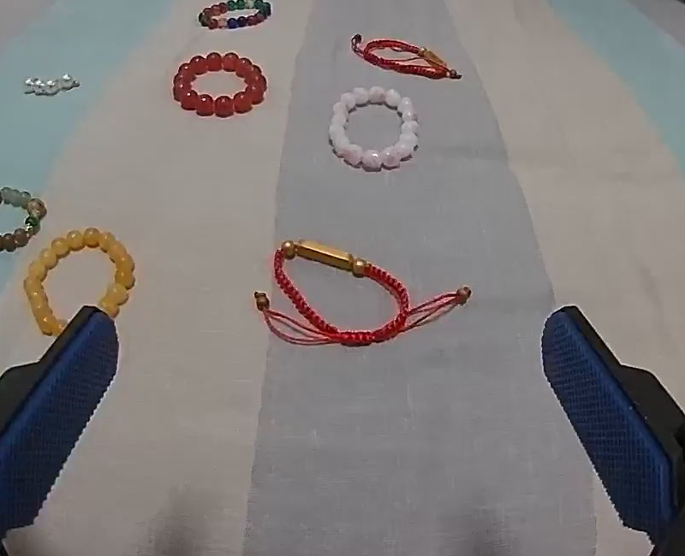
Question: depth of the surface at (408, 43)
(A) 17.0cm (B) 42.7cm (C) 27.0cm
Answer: (B) 42.7cm

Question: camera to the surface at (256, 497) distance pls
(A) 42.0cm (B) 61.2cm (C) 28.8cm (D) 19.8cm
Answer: (D) 19.8cm

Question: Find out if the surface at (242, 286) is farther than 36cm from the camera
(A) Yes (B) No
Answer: (B) No

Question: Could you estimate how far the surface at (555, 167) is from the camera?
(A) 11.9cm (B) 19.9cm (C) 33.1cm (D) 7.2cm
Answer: (C) 33.1cm

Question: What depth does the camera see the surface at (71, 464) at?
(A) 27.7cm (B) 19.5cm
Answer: (B) 19.5cm

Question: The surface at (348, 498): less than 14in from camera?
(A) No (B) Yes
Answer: (B) Yes

